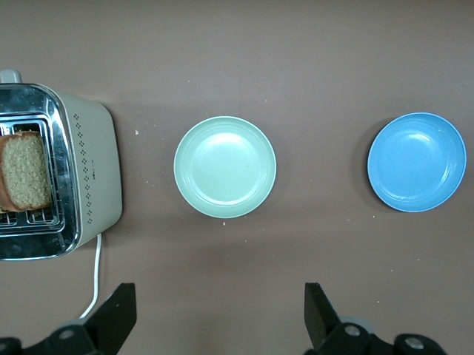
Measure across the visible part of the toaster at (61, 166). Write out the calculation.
Actual size ~ 23.5 cm
Endpoints: (61, 92), (61, 255)
Size in pixels = 255 - 92 = 163 px
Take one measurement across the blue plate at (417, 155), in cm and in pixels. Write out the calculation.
Actual size ~ 19.6 cm
Endpoints: (416, 112), (416, 211)
Size in pixels = 211 - 112 = 99 px
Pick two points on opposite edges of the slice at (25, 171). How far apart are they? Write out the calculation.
Actual size ~ 10.5 cm
Endpoints: (25, 132), (25, 210)
Size in pixels = 210 - 132 = 78 px
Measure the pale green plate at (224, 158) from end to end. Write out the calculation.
Actual size ~ 19.8 cm
Endpoints: (225, 116), (225, 217)
Size in pixels = 217 - 116 = 101 px
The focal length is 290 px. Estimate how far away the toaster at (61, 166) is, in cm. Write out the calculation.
Depth = focal length * actual size / size in pixels = 290 * 23.5 / 163 = 41.8 cm
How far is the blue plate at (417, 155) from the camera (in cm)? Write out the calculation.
Depth = focal length * actual size / size in pixels = 290 * 19.6 / 99 = 57.4 cm
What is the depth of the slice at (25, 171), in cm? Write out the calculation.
Depth = focal length * actual size / size in pixels = 290 * 10.5 / 78 = 39.0 cm
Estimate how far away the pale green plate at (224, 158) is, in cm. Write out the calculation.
Depth = focal length * actual size / size in pixels = 290 * 19.8 / 101 = 56.9 cm
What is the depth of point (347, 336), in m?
0.10
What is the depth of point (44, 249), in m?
0.41
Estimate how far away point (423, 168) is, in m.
0.57
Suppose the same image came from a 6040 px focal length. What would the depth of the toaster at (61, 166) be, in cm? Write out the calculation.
Depth = focal length * actual size / size in pixels = 6040 * 23.5 / 163 = 870.8 cm
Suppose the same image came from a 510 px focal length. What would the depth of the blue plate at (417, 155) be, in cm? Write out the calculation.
Depth = focal length * actual size / size in pixels = 510 * 19.6 / 99 = 101.0 cm
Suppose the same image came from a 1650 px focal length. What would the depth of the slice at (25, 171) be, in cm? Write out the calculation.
Depth = focal length * actual size / size in pixels = 1650 * 10.5 / 78 = 222.1 cm
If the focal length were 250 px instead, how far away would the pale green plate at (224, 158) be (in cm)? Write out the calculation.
Depth = focal length * actual size / size in pixels = 250 * 19.8 / 101 = 49.0 cm
